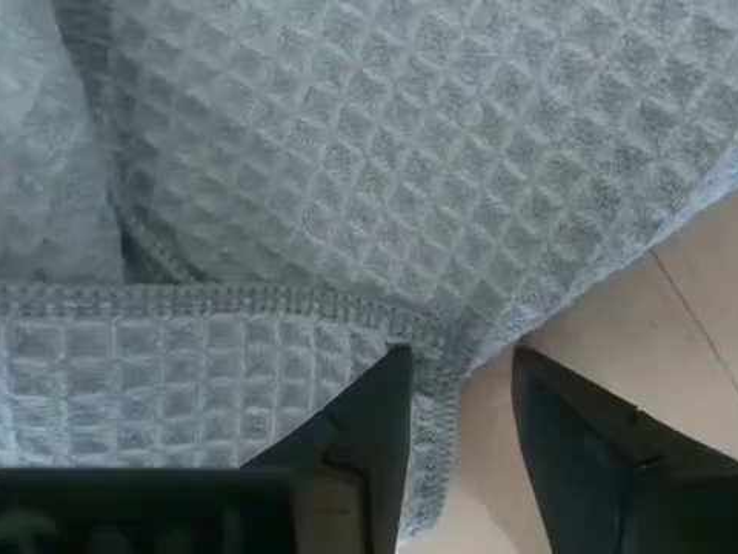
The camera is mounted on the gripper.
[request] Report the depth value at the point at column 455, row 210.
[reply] About 93 millimeters
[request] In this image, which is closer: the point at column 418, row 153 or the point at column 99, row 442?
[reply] The point at column 418, row 153
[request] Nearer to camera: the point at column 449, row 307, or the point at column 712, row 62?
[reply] The point at column 712, row 62
